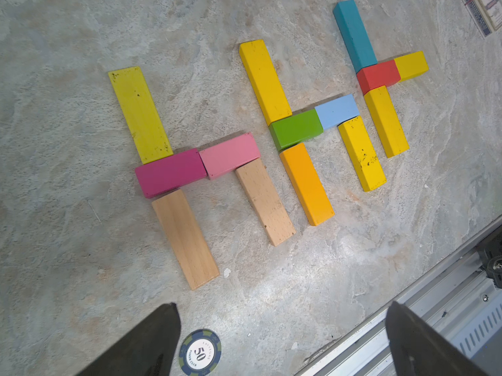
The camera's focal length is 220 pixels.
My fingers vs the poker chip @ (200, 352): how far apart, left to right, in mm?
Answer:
81 left
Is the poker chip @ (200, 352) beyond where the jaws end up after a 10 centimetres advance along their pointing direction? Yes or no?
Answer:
No.
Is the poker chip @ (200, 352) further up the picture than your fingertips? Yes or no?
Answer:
No.
